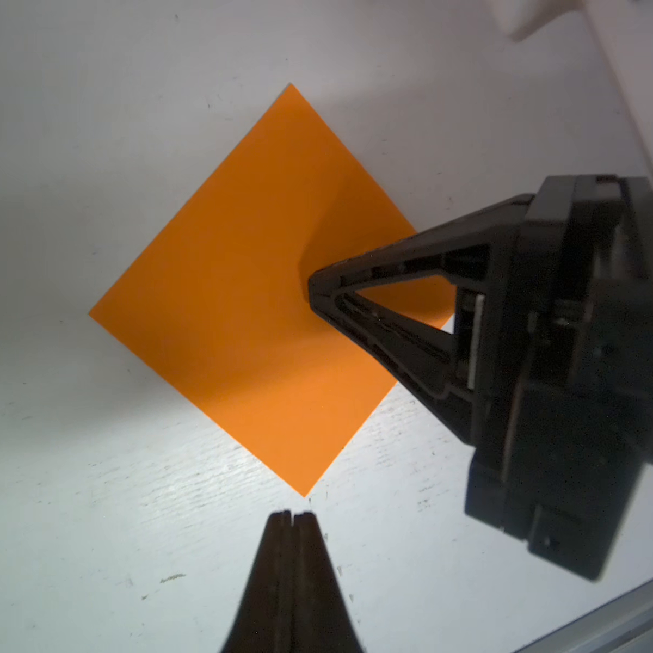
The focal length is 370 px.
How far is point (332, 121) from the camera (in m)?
0.154
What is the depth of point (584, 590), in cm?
21.6
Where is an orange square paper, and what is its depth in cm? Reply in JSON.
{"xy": [232, 305], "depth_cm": 15.4}
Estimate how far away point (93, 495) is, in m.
0.149
